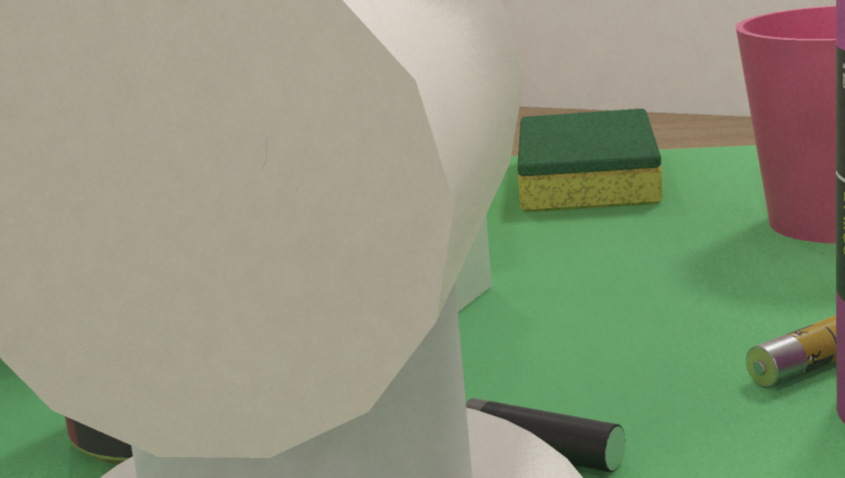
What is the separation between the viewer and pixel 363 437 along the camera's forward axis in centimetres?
28.3

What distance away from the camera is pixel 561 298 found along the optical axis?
0.546 meters

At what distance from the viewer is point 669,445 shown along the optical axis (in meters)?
0.416

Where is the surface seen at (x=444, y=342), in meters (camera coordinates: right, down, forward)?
(0.005, 0.022, 0.298)

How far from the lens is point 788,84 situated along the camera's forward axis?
55.8 cm

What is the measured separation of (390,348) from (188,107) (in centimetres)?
5.6

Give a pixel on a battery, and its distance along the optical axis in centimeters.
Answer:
(793, 354), 44.6 centimeters

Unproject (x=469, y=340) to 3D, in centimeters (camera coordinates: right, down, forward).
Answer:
(1.8, 3.8, 51.2)

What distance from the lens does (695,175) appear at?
0.696m

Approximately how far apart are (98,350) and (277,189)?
50 mm

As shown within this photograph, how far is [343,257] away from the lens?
0.245 metres

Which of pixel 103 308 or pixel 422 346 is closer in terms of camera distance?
pixel 103 308

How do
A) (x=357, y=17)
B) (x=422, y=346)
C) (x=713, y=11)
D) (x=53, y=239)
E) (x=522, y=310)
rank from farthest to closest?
(x=713, y=11) → (x=522, y=310) → (x=422, y=346) → (x=53, y=239) → (x=357, y=17)

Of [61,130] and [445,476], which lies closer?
[61,130]

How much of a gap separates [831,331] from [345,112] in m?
0.270

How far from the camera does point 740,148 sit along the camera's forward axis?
29.05 inches

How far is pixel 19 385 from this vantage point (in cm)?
50.9

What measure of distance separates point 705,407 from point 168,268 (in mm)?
237
